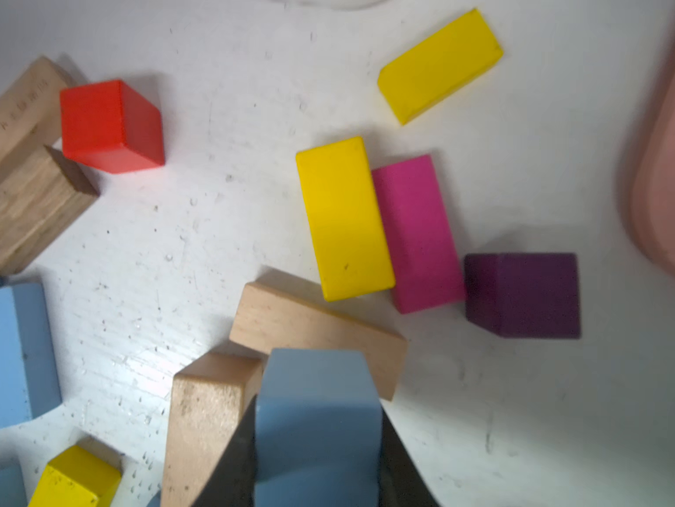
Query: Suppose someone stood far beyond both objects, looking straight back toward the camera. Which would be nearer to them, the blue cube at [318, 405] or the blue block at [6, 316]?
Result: the blue block
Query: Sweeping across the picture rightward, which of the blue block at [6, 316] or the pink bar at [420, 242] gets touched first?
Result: the blue block
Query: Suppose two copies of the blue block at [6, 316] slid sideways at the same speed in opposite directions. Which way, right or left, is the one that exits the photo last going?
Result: right
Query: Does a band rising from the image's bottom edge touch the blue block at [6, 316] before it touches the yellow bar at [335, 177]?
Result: yes
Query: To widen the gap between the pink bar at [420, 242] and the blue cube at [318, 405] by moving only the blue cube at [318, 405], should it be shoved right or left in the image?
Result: left
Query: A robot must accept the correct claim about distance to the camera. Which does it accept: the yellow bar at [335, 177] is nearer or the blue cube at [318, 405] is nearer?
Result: the blue cube is nearer
